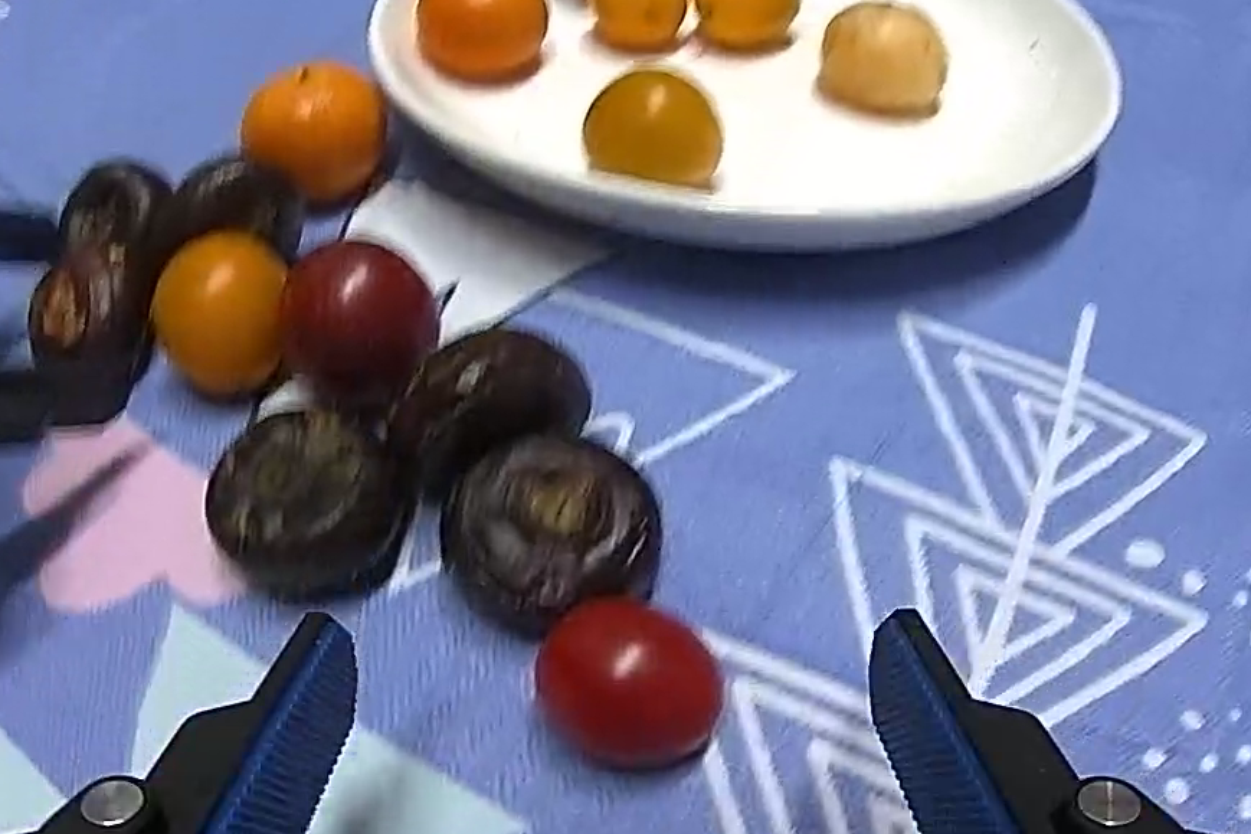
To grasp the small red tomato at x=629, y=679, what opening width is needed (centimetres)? 3.3 centimetres
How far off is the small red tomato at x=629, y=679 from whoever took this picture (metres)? 0.136 metres
